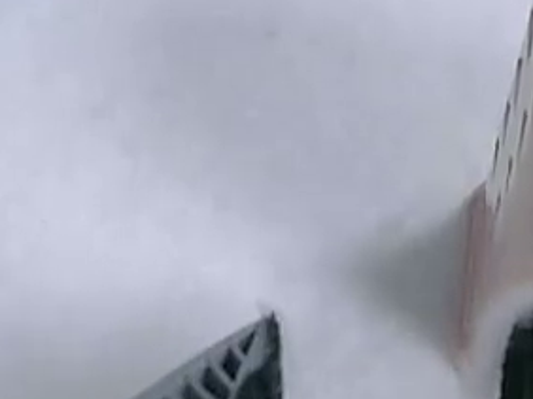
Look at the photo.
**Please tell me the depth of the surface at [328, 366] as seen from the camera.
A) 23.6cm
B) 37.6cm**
A

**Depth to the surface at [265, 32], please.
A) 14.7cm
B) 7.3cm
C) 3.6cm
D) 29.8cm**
D

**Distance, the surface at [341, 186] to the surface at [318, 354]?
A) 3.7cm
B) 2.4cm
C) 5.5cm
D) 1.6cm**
C

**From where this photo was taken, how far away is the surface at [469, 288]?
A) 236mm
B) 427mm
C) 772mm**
A

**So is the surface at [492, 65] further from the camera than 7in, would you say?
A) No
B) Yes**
B

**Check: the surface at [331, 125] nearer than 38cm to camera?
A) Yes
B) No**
A

